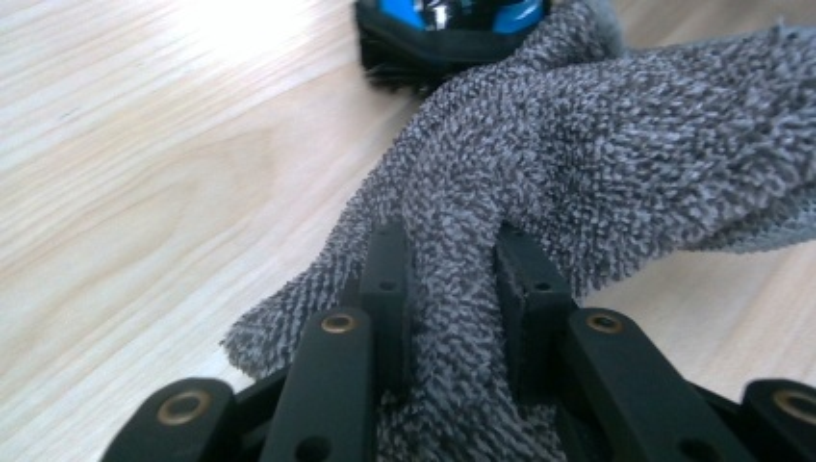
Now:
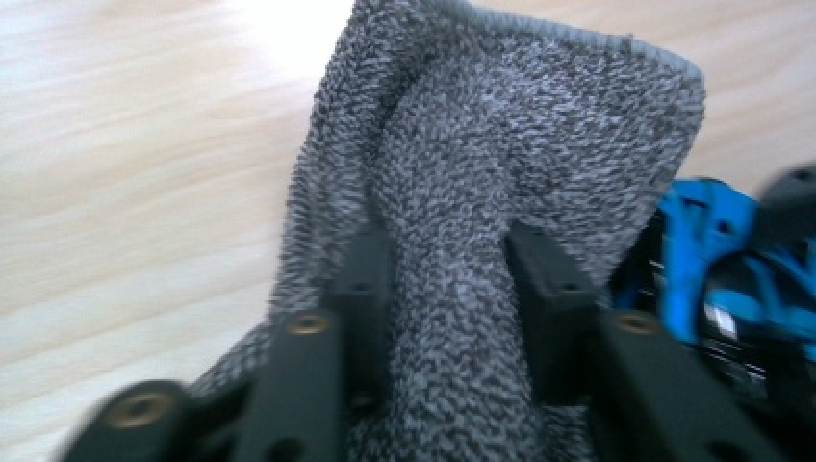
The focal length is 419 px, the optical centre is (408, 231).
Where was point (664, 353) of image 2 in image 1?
on the gripper
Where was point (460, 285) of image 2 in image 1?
moved
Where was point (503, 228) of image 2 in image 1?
moved
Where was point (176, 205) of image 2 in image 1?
out of view
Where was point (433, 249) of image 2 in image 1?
moved
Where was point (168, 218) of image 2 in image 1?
out of view
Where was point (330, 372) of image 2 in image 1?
on the gripper
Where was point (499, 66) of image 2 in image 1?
out of view
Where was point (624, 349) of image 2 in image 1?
on the gripper
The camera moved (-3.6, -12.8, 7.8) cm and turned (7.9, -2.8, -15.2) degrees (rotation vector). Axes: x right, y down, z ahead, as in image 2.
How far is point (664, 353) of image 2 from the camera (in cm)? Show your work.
In image 1: it moves with the camera, so can't triangulate
Depth by eye ~ 6.0 cm
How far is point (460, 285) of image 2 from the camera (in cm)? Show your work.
In image 1: it moved, so can't triangulate
Depth by eye ~ 7.5 cm
